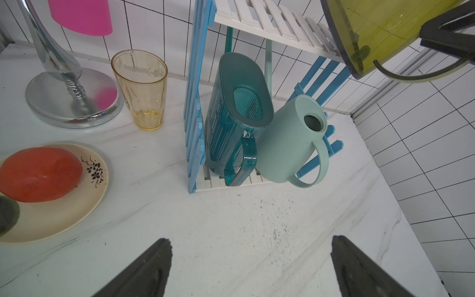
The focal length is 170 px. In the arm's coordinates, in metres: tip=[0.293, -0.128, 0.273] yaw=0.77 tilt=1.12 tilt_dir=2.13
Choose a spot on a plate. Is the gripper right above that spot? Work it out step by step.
Plate: at (55, 212)
Where the gripper would land: (186, 262)
Error right in the picture ≈ -0.208 m
Error up in the picture ≈ 0.058 m
Picture right, in the arm's axes = (cos(yaw), sin(yaw)) = (cos(0.77), sin(0.77)) = (0.718, 0.696)
Picture up, in the arm's axes = (-sin(yaw), cos(yaw)) = (-0.696, 0.718)
Move = error right × picture right + error up × picture up = -0.208 × (0.718, 0.696) + 0.058 × (-0.696, 0.718) = (-0.190, -0.103) m
Target = tip + move = (0.293, -0.128) + (-0.190, -0.103) = (0.103, -0.231) m
Length of the move = √((-0.190)² + (-0.103)²) = 0.216 m
Lined up (within 0.02 m)? 0.216 ≥ 0.02, so no
